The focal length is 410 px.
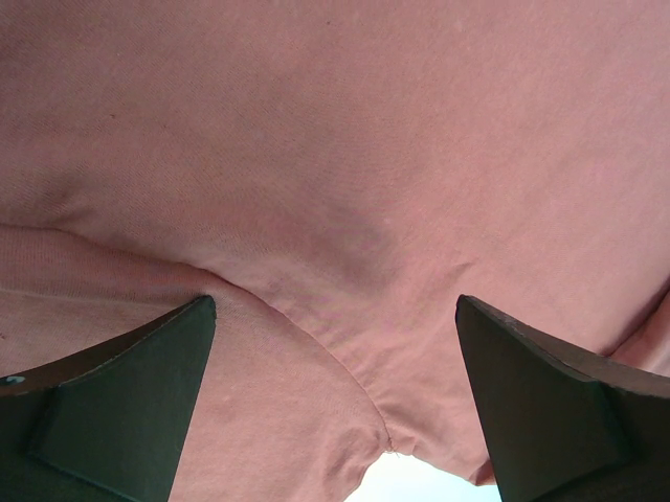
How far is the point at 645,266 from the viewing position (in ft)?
0.859

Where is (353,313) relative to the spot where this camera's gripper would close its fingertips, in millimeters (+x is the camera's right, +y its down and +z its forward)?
(11, 6, 33)

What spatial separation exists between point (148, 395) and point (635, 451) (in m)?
0.098

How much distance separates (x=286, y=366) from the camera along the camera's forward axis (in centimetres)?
17.9

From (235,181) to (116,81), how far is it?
1.71 inches

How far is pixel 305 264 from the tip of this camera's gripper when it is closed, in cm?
2.2

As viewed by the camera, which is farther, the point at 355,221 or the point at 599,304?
the point at 599,304

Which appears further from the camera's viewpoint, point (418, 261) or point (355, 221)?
point (418, 261)

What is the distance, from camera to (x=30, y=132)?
0.112 meters

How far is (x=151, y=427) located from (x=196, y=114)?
0.293 ft

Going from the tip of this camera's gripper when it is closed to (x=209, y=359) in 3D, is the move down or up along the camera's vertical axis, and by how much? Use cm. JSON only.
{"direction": "down", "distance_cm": 2.1}

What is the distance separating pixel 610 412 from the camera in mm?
65

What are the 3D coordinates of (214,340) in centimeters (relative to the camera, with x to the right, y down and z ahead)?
(-4.5, 3.1, 15.9)

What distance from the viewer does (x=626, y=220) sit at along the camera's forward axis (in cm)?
23.6

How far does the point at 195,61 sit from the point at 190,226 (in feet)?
0.167

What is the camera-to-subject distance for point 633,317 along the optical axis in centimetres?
28.2

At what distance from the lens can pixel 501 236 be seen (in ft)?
0.662

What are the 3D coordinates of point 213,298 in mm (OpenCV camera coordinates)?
(-43, 14, 152)

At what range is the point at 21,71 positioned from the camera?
0.106m

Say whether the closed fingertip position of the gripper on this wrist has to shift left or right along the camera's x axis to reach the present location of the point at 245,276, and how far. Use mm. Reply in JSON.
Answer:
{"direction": "left", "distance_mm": 30}

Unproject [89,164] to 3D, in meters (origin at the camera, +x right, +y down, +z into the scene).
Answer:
(-0.070, -0.028, 0.120)

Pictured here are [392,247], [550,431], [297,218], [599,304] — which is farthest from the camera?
[599,304]

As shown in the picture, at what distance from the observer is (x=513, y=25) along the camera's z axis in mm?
159

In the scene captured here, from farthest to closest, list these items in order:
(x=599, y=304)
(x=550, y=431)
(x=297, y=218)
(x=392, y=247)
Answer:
(x=599, y=304), (x=392, y=247), (x=297, y=218), (x=550, y=431)

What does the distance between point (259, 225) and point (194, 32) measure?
2.46 inches

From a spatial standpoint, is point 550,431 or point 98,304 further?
point 98,304

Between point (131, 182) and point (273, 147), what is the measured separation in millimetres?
46
